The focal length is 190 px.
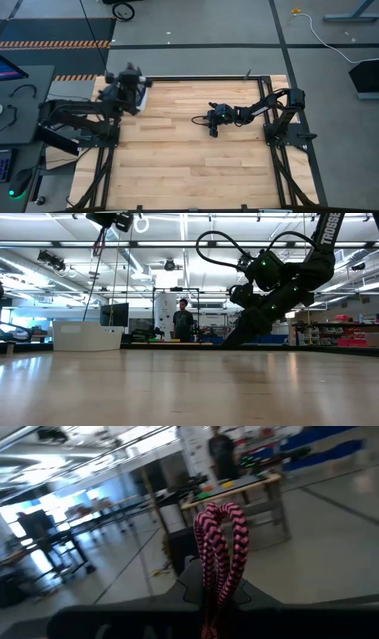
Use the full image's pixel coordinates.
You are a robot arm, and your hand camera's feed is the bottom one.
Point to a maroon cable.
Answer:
(220,546)

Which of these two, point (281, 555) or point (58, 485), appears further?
point (58, 485)

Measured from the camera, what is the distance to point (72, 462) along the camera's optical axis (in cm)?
436.4

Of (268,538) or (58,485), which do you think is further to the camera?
(58,485)

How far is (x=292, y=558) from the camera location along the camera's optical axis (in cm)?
216.8

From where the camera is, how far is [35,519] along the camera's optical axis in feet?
11.02

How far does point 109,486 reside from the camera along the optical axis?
178.04 inches

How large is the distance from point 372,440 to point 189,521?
3.77 m

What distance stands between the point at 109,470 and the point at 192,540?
3.26m

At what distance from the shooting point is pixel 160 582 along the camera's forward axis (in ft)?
8.44

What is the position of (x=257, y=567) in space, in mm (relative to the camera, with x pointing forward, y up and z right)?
(2260, -415, 790)

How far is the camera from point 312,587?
1.70m

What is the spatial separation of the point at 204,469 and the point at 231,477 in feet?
2.99

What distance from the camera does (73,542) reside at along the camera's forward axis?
373.4cm

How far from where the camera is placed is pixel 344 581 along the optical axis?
1627mm

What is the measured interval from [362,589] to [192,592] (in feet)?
6.65

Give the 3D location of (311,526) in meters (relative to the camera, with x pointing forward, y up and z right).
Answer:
(2.645, 0.082, 1.691)

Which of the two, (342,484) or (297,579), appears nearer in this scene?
(297,579)
